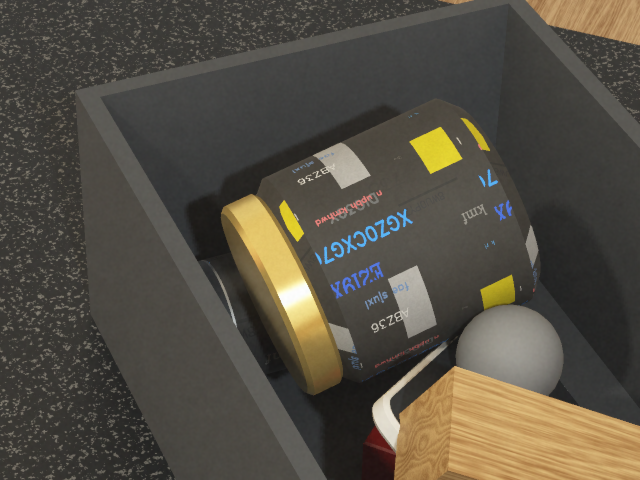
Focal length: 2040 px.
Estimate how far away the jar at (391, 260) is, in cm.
76.5
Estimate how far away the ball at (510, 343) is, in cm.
74.5
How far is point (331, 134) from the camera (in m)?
0.878
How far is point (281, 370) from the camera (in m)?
0.865
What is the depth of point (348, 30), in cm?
85.6
